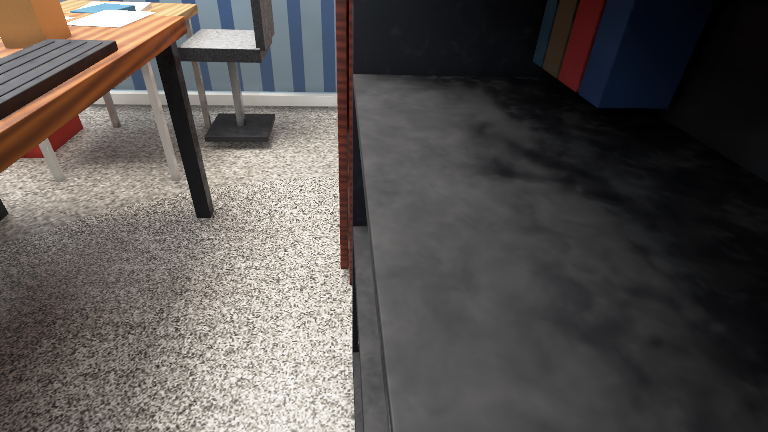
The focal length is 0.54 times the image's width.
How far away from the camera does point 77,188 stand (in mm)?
1847

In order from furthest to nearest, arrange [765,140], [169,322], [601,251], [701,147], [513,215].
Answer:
[169,322] > [701,147] > [765,140] > [513,215] > [601,251]

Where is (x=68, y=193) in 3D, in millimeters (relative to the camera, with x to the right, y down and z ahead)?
(-1360, -97, 1812)

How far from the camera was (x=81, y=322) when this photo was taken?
125.3cm

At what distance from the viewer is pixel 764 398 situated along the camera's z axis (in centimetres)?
24.6

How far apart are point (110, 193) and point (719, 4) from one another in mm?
2075

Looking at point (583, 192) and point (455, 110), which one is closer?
point (583, 192)

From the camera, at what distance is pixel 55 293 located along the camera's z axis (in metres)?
1.342

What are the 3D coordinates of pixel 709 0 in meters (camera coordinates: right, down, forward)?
(0.375, -0.248, 0.484)

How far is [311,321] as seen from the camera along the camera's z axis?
4.249 feet

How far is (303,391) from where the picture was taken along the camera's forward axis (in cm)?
110.2

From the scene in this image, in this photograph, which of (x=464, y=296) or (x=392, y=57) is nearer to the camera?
(x=464, y=296)

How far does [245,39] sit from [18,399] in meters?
1.673

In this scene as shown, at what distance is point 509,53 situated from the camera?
73.9 centimetres

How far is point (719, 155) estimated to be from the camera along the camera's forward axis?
52.2 centimetres

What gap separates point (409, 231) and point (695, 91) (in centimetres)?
47.7

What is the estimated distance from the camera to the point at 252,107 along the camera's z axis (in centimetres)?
271.8

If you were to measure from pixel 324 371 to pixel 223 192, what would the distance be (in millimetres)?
1051

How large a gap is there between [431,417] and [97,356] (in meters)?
1.271

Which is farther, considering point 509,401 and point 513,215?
point 513,215

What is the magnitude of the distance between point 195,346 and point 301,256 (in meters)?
0.471

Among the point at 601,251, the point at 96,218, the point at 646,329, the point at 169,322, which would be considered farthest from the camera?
the point at 96,218

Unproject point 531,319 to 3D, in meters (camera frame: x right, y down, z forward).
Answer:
(0.101, 0.071, 0.288)
